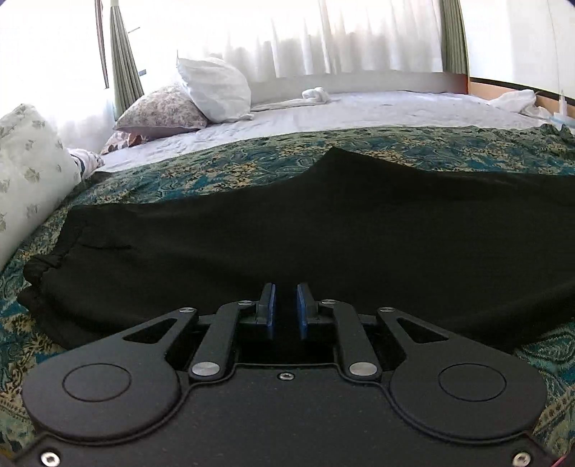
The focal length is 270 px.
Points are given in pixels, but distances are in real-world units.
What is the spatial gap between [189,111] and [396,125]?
2.542 ft

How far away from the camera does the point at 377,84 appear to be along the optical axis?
142.0 cm

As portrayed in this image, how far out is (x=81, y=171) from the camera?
691mm

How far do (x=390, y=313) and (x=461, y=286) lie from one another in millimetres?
92

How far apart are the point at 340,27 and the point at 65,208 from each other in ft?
5.31

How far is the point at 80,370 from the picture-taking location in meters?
0.05

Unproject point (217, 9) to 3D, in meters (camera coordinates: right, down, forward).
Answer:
(-0.413, -1.309, 1.187)

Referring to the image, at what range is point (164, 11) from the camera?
1.15 metres

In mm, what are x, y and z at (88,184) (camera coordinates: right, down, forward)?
(-495, -108, 538)

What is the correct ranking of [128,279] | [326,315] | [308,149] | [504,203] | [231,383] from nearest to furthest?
[231,383] → [326,315] → [128,279] → [504,203] → [308,149]

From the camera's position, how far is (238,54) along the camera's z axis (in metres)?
1.36

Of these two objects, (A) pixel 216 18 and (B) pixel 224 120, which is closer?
(B) pixel 224 120

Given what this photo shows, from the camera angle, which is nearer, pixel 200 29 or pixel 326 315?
pixel 326 315

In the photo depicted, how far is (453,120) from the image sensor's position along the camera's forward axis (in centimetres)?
60.8

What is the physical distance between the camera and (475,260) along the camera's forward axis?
0.518 feet

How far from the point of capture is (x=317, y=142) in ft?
1.61

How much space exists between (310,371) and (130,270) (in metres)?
0.19

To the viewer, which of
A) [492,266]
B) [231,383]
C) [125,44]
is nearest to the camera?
[231,383]

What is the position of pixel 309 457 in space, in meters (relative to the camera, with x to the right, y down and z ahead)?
(0.004, 0.041, 0.035)

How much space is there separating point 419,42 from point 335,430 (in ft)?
6.26

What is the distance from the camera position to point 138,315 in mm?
148

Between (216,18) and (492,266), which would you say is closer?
(492,266)

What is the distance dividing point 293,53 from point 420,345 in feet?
5.46
